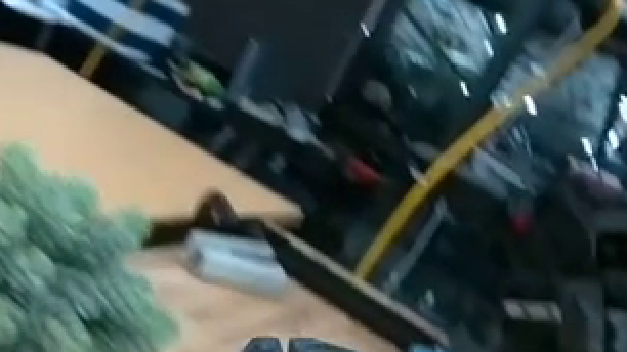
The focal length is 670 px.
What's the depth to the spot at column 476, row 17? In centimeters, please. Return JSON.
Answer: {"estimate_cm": 283.1}
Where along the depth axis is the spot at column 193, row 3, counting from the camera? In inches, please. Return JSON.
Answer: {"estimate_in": 101.2}
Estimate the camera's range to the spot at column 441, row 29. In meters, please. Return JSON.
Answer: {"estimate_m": 2.871}
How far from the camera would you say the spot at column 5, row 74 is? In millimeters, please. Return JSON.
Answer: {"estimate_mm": 1078}
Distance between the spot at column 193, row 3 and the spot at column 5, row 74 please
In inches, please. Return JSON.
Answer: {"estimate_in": 61.8}
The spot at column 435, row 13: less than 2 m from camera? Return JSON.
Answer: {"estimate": false}
